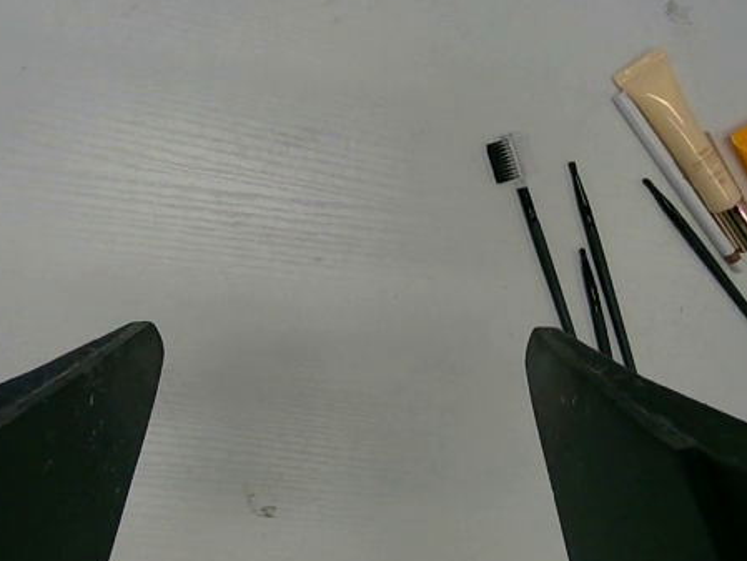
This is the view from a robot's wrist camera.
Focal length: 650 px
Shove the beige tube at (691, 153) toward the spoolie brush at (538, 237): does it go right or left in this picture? left
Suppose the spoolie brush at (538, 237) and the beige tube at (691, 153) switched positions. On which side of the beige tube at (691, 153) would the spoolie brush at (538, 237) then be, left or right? right
